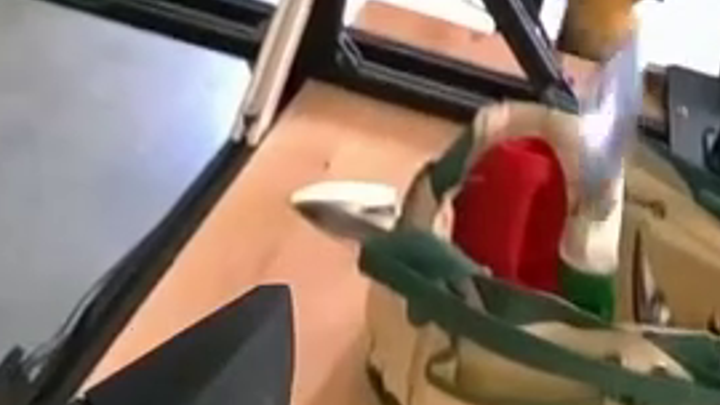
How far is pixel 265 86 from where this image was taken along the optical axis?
631mm

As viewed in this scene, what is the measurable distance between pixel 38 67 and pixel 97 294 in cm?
182.9

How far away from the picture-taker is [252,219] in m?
0.558

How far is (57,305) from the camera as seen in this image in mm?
1578

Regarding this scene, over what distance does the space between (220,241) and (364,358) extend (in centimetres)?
12.1

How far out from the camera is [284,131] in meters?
0.639

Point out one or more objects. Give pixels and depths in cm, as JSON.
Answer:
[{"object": "bag", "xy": [577, 353], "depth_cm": 33.3}]

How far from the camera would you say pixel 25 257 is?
1655 millimetres

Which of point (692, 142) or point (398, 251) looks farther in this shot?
point (692, 142)

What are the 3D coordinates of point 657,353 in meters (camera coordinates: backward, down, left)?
(-0.335, 0.060, -0.118)

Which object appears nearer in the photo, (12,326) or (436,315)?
(436,315)

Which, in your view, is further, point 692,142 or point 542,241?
point 692,142

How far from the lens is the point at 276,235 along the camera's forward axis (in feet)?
1.797

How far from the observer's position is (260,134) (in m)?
0.627

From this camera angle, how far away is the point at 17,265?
64.63 inches

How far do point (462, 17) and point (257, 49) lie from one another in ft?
0.755

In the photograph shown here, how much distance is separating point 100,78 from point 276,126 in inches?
64.81

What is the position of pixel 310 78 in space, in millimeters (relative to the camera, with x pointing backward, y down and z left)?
(-696, -100, 38)
